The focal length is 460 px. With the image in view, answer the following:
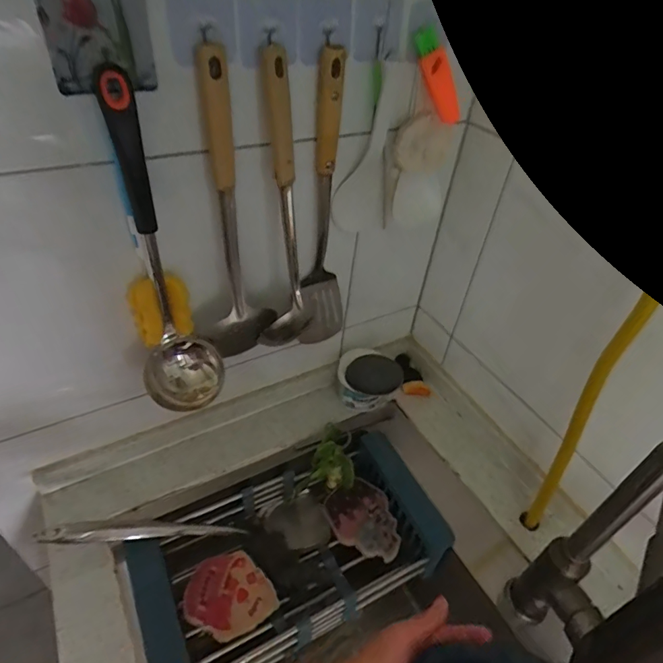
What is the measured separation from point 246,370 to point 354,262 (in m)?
0.221

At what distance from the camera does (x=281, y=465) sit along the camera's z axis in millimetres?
660

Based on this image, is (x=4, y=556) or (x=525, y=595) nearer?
(x=525, y=595)

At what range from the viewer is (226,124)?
425 mm

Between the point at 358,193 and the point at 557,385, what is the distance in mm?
371

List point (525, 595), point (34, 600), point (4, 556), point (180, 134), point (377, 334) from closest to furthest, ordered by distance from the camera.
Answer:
point (180, 134) → point (525, 595) → point (377, 334) → point (34, 600) → point (4, 556)

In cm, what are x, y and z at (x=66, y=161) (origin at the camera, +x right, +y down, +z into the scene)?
(-22.1, -14.2, 38.1)

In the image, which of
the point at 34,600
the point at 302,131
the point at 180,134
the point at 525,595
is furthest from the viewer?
the point at 34,600

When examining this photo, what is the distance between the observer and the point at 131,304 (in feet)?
1.618

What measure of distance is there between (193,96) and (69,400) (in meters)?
0.375

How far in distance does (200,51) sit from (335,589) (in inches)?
24.78

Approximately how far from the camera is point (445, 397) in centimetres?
76.7

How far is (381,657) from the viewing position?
35.9cm

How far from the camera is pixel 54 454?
0.576 metres

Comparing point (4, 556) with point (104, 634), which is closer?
point (104, 634)

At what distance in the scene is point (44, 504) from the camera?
584 millimetres

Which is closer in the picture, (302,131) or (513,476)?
(302,131)

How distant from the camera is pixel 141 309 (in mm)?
482

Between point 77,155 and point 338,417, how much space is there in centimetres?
49.8

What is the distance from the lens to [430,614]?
392 mm

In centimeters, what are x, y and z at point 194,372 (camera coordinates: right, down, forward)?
(-15.4, 4.6, 51.2)

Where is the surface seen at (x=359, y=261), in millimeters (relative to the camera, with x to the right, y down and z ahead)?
(39, -99, 639)

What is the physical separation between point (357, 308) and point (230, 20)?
41.0 centimetres
